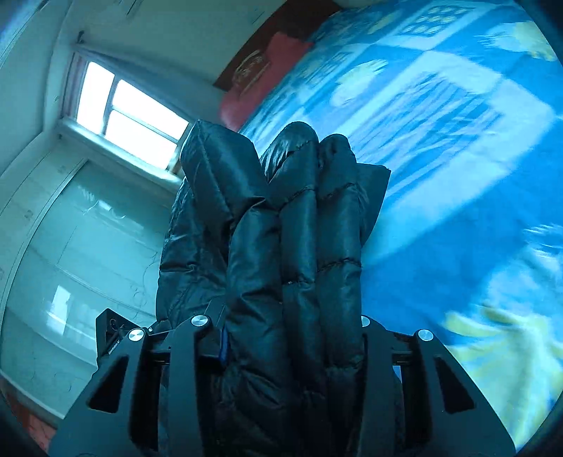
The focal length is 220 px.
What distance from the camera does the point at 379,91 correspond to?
24.6 centimetres

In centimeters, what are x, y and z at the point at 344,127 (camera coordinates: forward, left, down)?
(28.7, -9.1, -15.0)

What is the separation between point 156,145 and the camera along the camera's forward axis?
81.69 inches

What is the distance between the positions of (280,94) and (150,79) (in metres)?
1.433

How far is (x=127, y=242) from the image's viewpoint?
1.990 m

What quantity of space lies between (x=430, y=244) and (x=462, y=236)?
0.086 ft

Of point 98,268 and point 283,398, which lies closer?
point 283,398

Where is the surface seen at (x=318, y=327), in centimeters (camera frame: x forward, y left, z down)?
(7.6, -1.4, 3.8)

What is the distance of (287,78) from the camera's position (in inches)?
35.31

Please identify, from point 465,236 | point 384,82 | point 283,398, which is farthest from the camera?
point 384,82

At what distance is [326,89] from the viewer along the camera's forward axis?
0.409 metres

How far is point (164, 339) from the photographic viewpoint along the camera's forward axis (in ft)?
0.234

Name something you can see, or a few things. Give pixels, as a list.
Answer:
- window (123, 112)

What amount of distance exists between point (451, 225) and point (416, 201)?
0.131ft

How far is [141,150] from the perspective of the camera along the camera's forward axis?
207.4 cm

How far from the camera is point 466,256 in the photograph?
0.331 feet

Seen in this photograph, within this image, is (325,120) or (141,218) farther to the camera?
(141,218)

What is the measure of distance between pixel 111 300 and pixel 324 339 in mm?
2391
